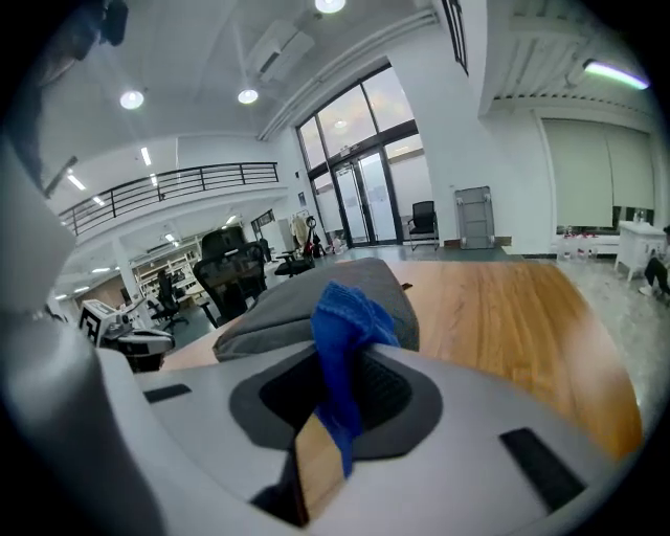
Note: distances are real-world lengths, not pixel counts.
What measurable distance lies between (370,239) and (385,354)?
14.588ft

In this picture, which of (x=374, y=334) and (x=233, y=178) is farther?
(x=233, y=178)

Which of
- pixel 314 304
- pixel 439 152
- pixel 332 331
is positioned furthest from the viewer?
pixel 439 152

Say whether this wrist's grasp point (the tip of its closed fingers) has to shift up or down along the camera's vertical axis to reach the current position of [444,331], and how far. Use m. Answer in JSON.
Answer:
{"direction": "down", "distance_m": 0.086}

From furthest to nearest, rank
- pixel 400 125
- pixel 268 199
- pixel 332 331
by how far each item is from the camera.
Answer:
pixel 268 199 → pixel 400 125 → pixel 332 331

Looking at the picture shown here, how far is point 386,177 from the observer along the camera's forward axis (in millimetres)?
3413

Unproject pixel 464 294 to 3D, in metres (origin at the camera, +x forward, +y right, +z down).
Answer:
(0.346, 0.338, 0.085)

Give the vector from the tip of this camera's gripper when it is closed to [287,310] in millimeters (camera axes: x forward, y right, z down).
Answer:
(139, -72, 25)

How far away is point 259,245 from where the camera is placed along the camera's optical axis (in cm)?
113.9

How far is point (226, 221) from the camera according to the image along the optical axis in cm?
502.5

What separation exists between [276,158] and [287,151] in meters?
0.681

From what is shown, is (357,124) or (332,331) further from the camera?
(357,124)

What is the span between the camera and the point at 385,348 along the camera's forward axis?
0.083 m

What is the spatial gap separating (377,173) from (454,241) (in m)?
2.388

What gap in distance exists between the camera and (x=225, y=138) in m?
3.744

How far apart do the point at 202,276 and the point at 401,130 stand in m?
4.212

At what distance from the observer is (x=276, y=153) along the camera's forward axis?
4.954 m

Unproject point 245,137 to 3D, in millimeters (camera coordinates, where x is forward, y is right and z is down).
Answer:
(4213, -3162, -4362)

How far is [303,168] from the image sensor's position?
15.499 feet

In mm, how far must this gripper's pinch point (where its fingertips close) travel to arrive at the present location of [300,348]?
25

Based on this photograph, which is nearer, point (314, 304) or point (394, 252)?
point (314, 304)

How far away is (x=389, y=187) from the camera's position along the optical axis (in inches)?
136.31

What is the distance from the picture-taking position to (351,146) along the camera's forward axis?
3.588m

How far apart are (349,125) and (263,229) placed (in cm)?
470.6

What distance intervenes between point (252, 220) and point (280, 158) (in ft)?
8.505

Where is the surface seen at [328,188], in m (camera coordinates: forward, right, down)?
(4.675, -0.246, -2.299)

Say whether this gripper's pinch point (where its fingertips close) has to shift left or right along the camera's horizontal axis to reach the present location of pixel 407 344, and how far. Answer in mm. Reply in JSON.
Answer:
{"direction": "right", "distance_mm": 92}
